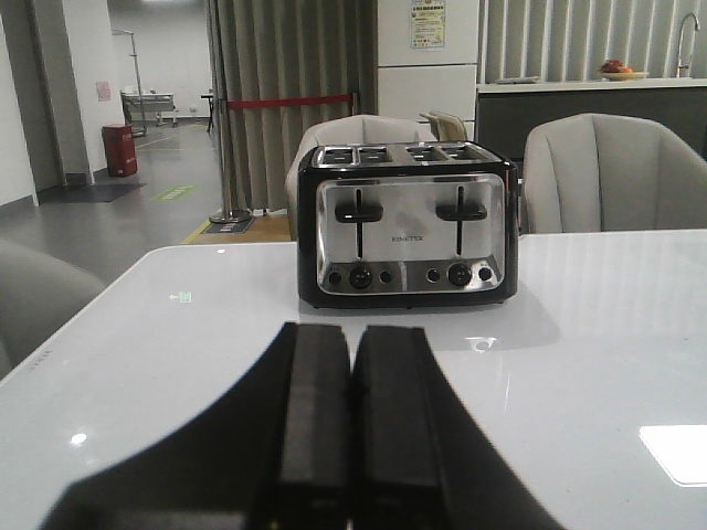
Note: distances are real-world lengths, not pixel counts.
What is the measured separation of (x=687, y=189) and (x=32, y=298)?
1.403 meters

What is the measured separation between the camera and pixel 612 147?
143.2 cm

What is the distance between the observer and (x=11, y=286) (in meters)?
0.666

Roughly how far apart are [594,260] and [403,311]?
0.350m

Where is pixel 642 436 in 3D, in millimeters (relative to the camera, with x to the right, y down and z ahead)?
(220, 150, 418)

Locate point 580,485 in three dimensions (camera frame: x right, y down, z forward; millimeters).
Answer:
(154, 166, 371)

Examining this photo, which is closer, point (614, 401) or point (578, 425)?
point (578, 425)

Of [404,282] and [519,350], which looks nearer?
[519,350]

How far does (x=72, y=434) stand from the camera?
44.1cm

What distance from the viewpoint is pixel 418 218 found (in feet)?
2.026

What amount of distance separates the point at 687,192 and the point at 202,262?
1.175 meters

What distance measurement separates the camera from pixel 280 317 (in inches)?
25.51

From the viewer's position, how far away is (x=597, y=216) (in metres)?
1.428

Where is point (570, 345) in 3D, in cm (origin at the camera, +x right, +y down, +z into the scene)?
(22.3, 10.8, 56.2)

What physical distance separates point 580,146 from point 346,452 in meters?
1.500

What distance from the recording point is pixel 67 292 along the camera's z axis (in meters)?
0.720

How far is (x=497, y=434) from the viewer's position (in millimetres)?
425

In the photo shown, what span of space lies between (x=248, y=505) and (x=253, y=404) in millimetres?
24

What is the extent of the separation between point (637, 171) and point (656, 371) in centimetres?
105.0

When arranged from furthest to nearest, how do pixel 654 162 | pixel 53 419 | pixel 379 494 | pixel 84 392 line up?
pixel 654 162 > pixel 84 392 > pixel 53 419 > pixel 379 494

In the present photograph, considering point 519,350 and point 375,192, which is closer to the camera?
point 519,350

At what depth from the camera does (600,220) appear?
142.9cm

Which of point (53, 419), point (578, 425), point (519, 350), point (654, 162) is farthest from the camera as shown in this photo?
point (654, 162)
